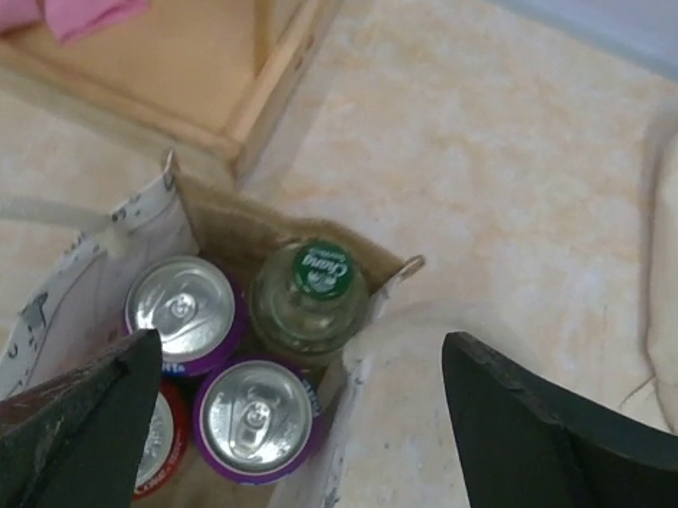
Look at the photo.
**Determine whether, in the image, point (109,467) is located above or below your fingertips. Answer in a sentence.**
In the image, point (109,467) is below the fingertips.

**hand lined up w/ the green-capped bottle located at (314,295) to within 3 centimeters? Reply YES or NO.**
NO

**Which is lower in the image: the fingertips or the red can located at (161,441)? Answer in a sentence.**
In the image, the red can located at (161,441) appears lower than the fingertips.

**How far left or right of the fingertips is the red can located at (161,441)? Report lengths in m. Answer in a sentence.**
Compared with the fingertips, the red can located at (161,441) sits off to the side by 0.07 meters to the left.

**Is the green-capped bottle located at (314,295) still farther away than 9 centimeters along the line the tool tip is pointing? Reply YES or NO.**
NO

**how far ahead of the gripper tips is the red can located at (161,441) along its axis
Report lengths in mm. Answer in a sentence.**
The axial distance from the jaws to the red can located at (161,441) is 25 millimeters.

